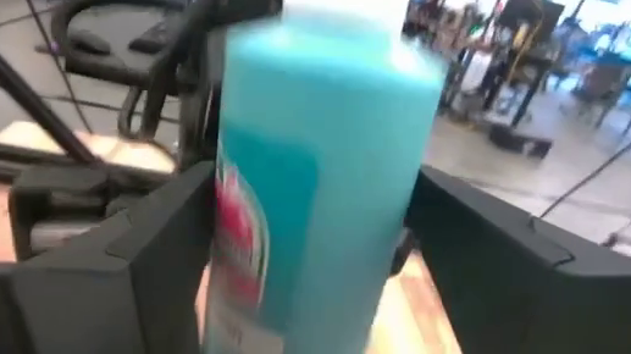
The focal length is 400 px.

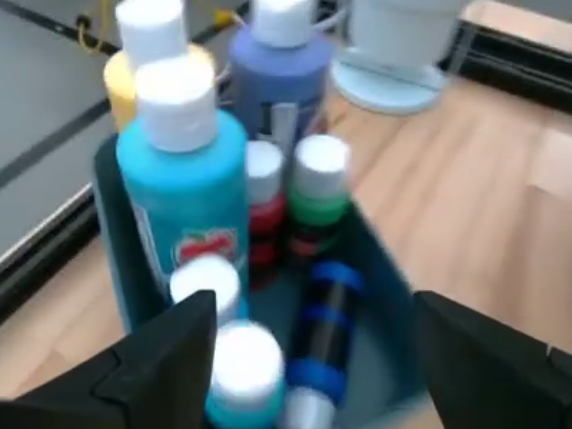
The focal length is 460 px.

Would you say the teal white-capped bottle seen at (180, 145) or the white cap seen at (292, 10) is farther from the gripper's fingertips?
The white cap
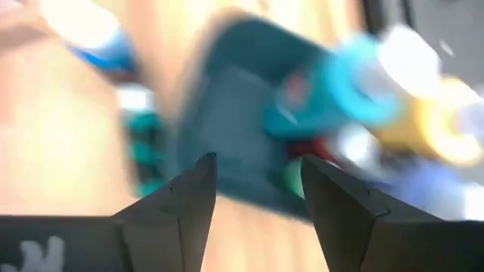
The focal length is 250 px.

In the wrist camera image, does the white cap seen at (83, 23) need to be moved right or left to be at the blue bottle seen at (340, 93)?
Right
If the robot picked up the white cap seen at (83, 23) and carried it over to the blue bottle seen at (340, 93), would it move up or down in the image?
Down
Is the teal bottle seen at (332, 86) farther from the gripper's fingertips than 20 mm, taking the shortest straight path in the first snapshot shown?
Yes
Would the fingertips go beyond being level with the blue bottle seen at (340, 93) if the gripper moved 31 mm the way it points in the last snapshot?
No
